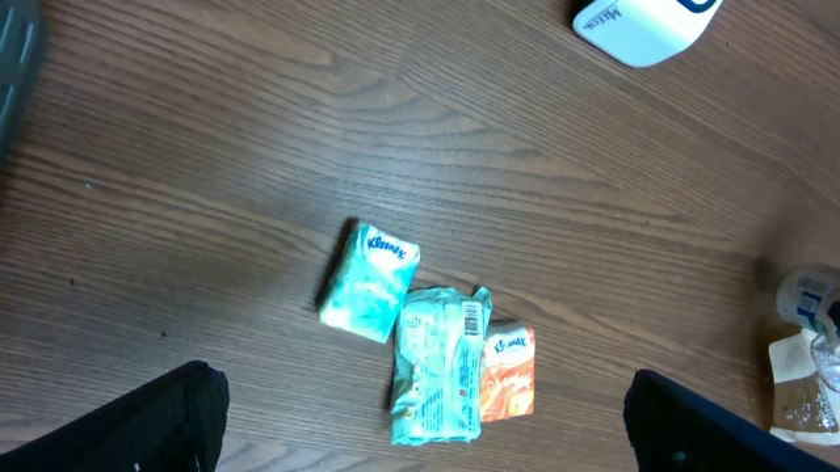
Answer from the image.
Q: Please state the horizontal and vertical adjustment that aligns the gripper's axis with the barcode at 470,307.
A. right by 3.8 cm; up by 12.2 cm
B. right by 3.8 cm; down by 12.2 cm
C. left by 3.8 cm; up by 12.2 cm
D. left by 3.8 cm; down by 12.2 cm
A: B
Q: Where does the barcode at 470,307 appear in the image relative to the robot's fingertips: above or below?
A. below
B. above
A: B
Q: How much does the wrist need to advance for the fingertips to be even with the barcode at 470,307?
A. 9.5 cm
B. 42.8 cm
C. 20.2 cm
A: C
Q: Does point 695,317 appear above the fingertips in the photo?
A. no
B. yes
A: B
